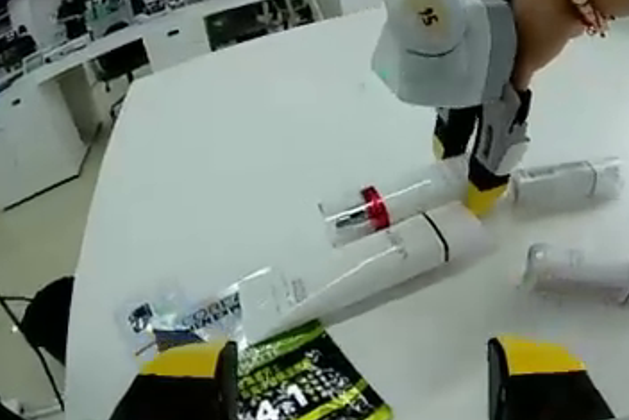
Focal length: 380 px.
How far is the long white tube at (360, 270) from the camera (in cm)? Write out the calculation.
Real span ≈ 4.2 cm
Endpoints: (350, 244), (370, 295)
Apparent span = √((370 − 350)² + (295 − 244)²) = 55 px
Depth = focal length × real span ÷ apparent span = 380 × 4.2 ÷ 55 = 29.0 cm
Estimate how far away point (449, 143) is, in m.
0.316
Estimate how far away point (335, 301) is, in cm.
26.3
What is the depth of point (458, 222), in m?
0.283
